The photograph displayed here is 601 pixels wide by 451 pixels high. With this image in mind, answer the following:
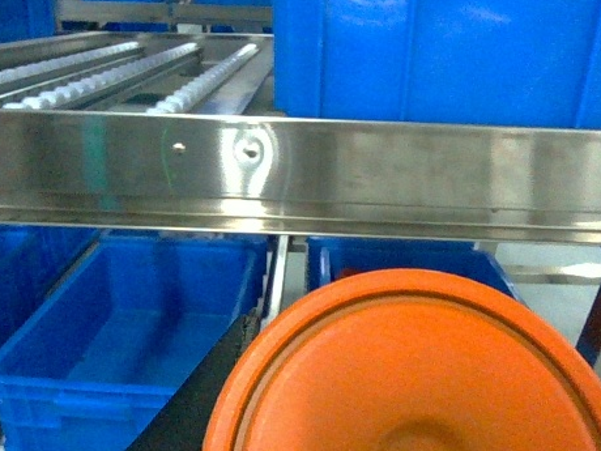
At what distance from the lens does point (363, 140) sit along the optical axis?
0.39 metres

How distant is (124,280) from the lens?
1085 millimetres

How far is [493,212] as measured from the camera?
42.3cm

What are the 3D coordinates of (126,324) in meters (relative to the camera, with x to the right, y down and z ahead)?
(-0.353, 0.202, 1.071)

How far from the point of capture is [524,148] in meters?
0.39

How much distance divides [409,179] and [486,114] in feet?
0.26

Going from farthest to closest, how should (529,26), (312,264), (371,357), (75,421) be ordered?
(312,264) > (75,421) > (529,26) > (371,357)

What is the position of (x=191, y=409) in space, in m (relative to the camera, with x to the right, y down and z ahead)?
(-0.014, 0.023, 0.067)

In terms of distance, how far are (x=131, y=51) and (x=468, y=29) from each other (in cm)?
92.9

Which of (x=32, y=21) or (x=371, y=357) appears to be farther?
(x=32, y=21)

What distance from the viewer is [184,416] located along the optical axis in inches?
2.64

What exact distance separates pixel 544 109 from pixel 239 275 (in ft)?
2.51

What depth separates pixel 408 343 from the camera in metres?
0.07

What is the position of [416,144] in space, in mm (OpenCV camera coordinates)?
(87, -61, 393)

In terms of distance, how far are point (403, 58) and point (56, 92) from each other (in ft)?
1.50

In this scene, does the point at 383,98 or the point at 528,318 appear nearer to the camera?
the point at 528,318

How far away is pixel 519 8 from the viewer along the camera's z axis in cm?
36.6

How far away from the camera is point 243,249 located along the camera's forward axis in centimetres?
106.5

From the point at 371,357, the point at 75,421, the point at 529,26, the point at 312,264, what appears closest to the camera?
the point at 371,357

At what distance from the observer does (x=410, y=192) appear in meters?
0.41

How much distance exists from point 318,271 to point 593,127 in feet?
2.29

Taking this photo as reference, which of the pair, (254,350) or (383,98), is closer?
(254,350)

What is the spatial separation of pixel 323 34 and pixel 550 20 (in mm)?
163
